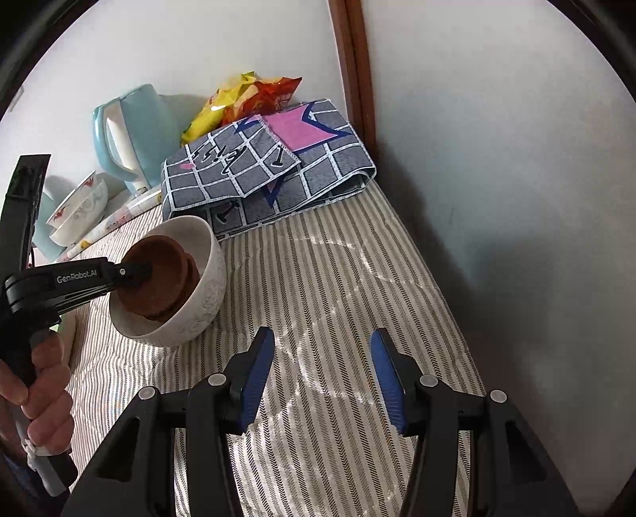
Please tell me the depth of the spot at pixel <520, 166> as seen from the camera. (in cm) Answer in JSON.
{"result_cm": 16.0}
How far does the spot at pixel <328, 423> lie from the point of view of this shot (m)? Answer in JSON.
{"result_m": 0.143}
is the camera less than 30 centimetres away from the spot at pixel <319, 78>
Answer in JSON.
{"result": false}
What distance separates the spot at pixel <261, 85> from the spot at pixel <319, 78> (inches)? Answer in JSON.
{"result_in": 8.0}
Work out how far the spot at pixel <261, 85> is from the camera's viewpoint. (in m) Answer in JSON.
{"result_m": 0.280}
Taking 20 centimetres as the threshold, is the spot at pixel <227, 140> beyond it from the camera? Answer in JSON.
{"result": true}
